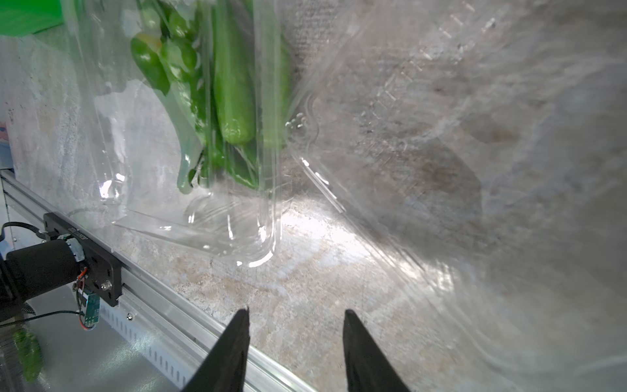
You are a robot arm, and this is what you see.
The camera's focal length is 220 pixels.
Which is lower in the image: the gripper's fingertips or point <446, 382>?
Point <446, 382> is lower in the image.

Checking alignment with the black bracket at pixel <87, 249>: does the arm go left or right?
Looks like left.

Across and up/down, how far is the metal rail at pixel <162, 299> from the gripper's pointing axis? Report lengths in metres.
The in-plane displacement from the gripper axis to the metal rail at pixel <162, 299> amounts to 0.167 metres left and 0.135 metres down.

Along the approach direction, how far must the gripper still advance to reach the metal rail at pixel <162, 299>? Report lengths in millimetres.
The metal rail at pixel <162, 299> is 122 millimetres ahead.

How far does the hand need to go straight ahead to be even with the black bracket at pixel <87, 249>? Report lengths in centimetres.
That'd be 18.0 centimetres.

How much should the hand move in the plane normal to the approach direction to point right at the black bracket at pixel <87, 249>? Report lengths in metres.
The sideways and vertical offset from the gripper's axis to the black bracket at pixel <87, 249> is 0.301 metres left and 0.113 metres down.

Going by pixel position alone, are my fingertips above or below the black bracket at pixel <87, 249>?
The fingertips appear below the black bracket at pixel <87, 249> in the image.

